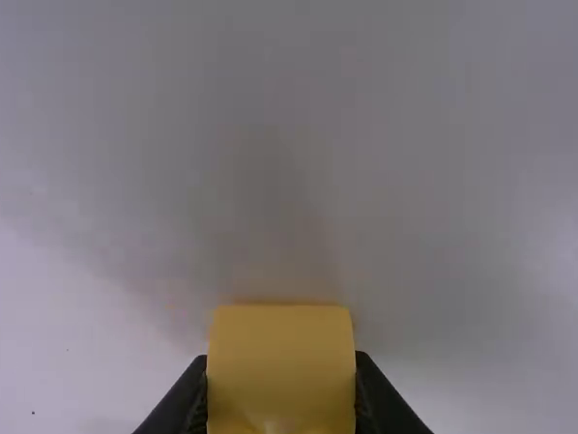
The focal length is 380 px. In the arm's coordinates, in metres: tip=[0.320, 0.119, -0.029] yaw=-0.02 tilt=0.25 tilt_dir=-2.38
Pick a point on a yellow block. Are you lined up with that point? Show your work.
Yellow block: pixel (279, 371)
Going straight down, the gripper lands at: (283, 375)
Gap right in the image ≈ 0.001 m
Gap up in the image ≈ 0.012 m
Image right, in the arm's axes = (cos(yaw), sin(yaw)) = (cos(-0.02), sin(-0.02)) = (1.000, -0.020)
Image up, in the arm's axes = (-sin(yaw), cos(yaw)) = (0.020, 1.000)
Move = gap right × image right + gap up × image up = 0.001 × (1.000, -0.020) + 0.012 × (0.020, 1.000) = (0.001, 0.012) m
Goal = tip + move = (0.320, 0.119) + (0.001, 0.012) = (0.321, 0.131) m
Distance to move = √(0.001² + 0.012²) = 0.012 m
Lined up (within 0.02 m)? 0.012 < 0.02, so yes
